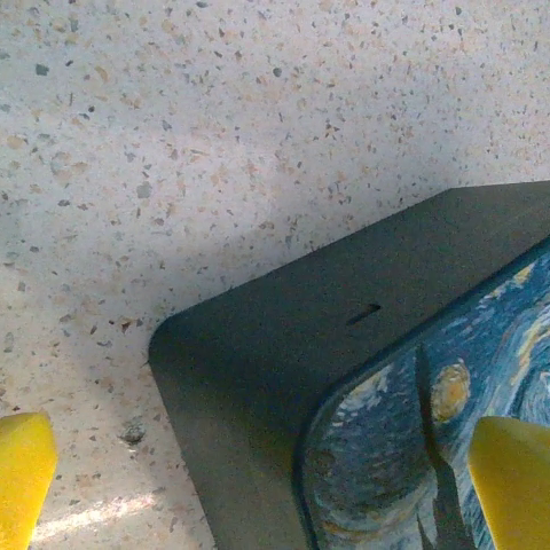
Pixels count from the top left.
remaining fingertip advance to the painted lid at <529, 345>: 2.2 cm
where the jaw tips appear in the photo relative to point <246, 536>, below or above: Above
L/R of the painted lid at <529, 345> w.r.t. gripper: Right
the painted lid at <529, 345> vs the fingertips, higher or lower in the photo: Higher
